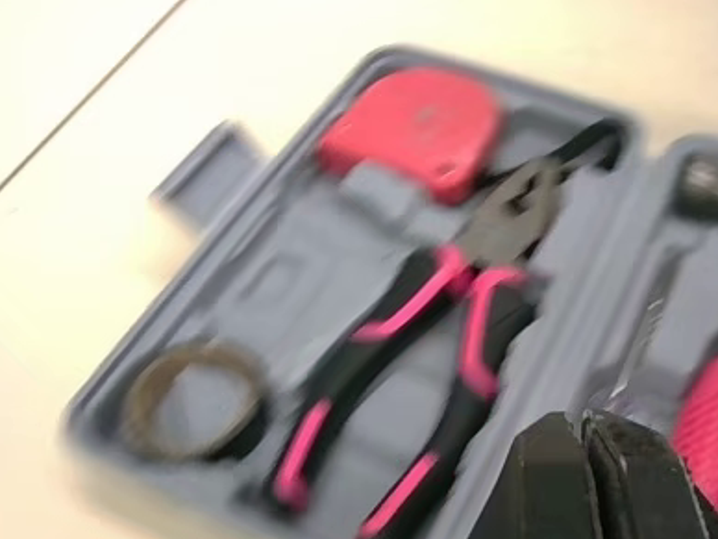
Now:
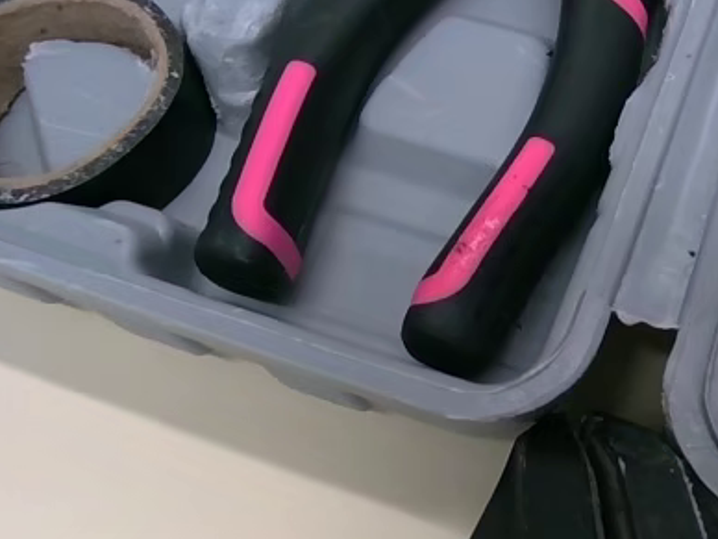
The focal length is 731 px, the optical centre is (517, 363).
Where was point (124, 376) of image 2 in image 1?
out of view
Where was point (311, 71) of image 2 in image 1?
[325, 408]
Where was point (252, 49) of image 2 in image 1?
[299, 387]
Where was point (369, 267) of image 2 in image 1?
[342, 504]
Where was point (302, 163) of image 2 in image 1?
[315, 453]
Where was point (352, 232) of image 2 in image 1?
[335, 485]
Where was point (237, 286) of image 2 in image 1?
[277, 512]
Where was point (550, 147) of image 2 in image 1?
[435, 457]
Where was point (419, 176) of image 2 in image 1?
[373, 458]
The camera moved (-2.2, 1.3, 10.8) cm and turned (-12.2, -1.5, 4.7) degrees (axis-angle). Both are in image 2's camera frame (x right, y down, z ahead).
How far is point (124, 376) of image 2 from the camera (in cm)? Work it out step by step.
Match in image 1: out of view, so can't triangulate
Depth ≈ 10.5 cm
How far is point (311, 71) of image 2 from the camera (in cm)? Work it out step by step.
Match in image 1: (325, 408)
Lens distortion: small
Without the rotation = (325, 408) rotated by (12.2, 1.5, -4.7) degrees = (342, 267)
Disparity in y = 267 − 71 = 196 px
Pixels from centre = 267 − 363 = -96 px
Depth = (focal length × move down − pixels from centre × move ahead) / disparity = (731 × 1.3 − (-96) × 10.8) / 196 = (950.3 − (-1036.8)) / 196 = 1987.1 / 196 = 10.1 cm
